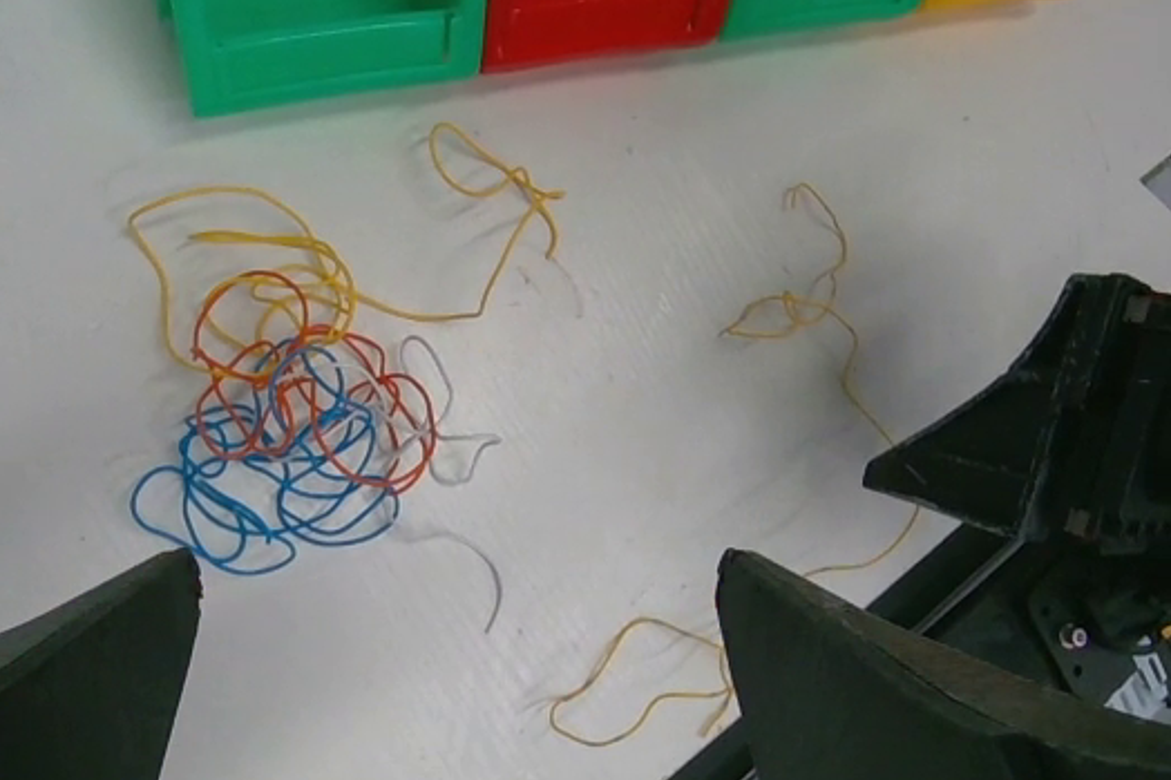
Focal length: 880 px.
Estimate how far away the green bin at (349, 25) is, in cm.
34.0
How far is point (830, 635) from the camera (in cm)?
10.3
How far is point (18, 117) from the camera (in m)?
0.339
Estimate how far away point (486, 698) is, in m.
0.385
